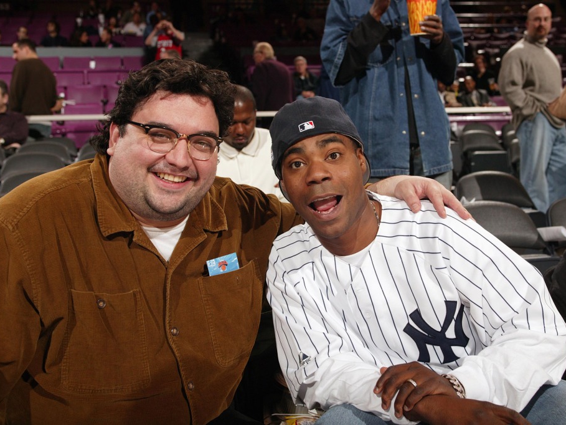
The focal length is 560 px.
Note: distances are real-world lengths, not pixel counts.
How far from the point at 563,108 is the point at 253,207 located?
2688 mm

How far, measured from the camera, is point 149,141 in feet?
6.35

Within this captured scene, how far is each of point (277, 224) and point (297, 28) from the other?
14216 millimetres

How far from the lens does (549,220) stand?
11.0ft

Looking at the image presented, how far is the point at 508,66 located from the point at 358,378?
4450mm

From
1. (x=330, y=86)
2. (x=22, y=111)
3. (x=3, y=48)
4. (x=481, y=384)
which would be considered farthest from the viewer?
(x=3, y=48)

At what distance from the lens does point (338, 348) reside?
184cm

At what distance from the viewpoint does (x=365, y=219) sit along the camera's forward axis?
1.93 m

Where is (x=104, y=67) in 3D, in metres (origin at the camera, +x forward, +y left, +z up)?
(12.43, 3.96, 3.22)

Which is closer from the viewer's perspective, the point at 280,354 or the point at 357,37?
the point at 280,354

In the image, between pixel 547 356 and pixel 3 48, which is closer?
pixel 547 356

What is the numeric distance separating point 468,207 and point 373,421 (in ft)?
5.49

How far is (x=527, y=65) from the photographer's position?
5.20 m

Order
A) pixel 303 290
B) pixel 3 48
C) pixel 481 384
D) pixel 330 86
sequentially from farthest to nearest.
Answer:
pixel 3 48 → pixel 330 86 → pixel 303 290 → pixel 481 384

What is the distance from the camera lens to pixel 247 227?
2233 mm

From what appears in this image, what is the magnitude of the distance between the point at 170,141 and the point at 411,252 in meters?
0.91

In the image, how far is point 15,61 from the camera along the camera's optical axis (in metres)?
12.1

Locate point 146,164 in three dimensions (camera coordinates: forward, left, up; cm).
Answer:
(192, 47, 16)

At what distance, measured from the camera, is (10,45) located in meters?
13.3

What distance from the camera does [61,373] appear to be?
1.75 m

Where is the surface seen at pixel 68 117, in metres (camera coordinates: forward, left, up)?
(7.52, 2.88, 1.28)

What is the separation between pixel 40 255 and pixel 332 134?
102 cm

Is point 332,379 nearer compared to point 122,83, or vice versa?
point 332,379
